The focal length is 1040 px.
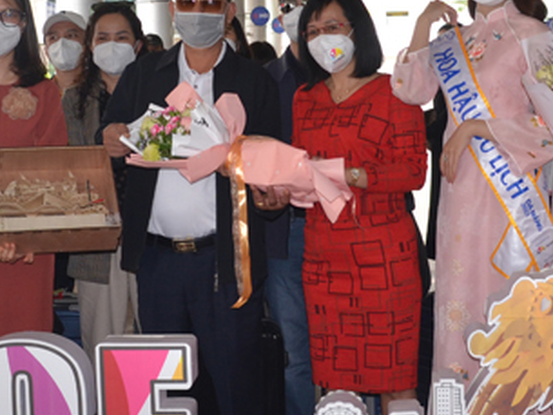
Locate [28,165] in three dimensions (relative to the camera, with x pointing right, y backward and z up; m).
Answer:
(-0.67, -2.83, 0.11)

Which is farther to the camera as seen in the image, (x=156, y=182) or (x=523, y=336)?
(x=156, y=182)

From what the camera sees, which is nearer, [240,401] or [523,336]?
[523,336]

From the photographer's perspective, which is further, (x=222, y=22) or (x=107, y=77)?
(x=107, y=77)

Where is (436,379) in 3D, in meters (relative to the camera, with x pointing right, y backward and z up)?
(0.39, -2.55, -0.42)

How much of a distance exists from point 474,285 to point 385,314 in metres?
0.27

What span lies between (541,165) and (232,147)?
0.78 meters

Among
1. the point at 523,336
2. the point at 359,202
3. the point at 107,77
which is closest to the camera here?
the point at 523,336

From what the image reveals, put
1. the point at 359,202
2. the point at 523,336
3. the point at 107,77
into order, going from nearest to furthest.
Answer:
the point at 523,336
the point at 359,202
the point at 107,77

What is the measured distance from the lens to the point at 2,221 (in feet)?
8.90

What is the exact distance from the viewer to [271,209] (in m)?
2.88

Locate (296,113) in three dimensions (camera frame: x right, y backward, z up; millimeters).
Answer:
(58, -2980, 272)

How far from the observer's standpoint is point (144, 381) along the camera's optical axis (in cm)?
246

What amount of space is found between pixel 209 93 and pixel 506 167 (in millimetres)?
893

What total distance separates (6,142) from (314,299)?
0.99m

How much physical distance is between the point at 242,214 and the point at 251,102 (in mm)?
416

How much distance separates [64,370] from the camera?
2.47m

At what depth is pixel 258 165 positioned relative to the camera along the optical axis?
263cm

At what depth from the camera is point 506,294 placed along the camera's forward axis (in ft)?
7.92

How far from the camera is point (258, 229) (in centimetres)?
303

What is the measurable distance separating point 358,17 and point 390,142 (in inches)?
14.4

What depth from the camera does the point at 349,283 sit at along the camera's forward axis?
2871mm

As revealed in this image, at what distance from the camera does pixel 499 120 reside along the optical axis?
2570 millimetres
